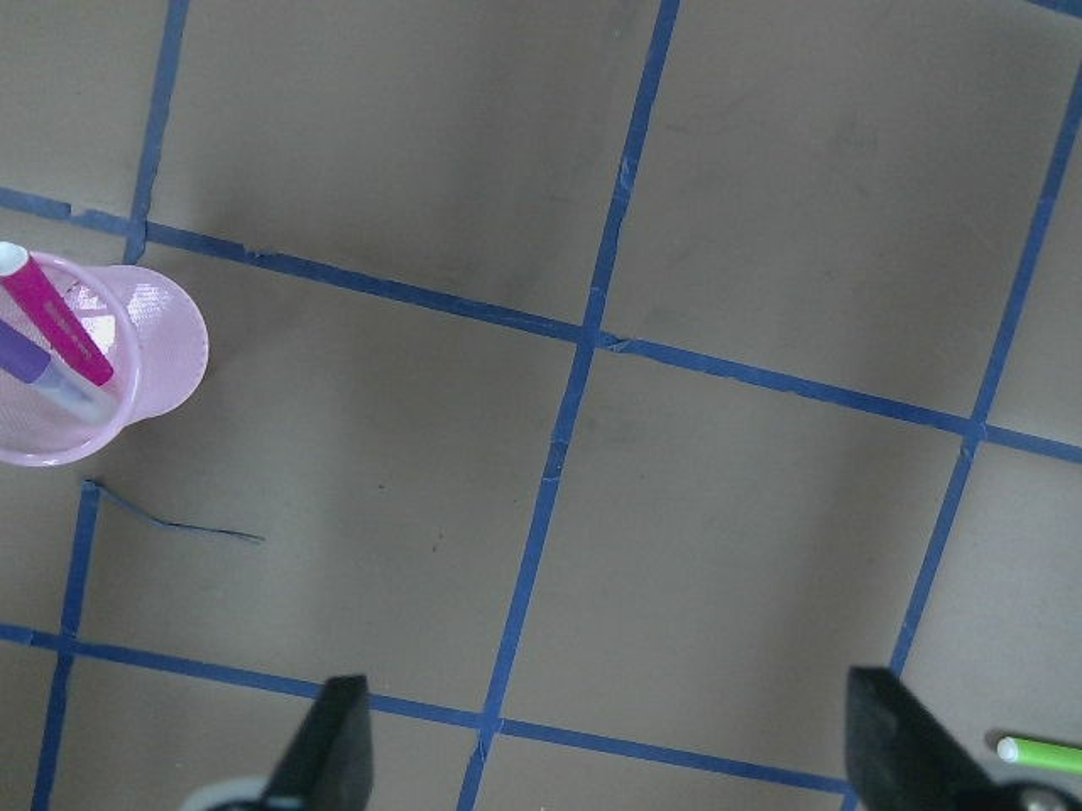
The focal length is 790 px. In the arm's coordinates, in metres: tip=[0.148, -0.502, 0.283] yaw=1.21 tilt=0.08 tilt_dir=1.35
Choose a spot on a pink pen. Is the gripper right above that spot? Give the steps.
Pink pen: pixel (24, 279)
Where the gripper would land: (528, 456)
Error right in the image ≈ -0.202 m
Error up in the image ≈ 0.096 m
Image right, in the arm's axes = (cos(yaw), sin(yaw)) = (cos(1.21), sin(1.21)) = (0.353, 0.936)
Image up, in the arm's axes = (-sin(yaw), cos(yaw)) = (-0.936, 0.353)
Move = error right × image right + error up × image up = -0.202 × (0.353, 0.936) + 0.096 × (-0.936, 0.353) = (-0.161, -0.155) m
Target = tip + move = (0.148, -0.502) + (-0.161, -0.155) = (-0.013, -0.657) m
Length of the move = √((-0.161)² + (-0.155)²) = 0.223 m
Lined up (within 0.02 m)? 0.223 ≥ 0.02, so no
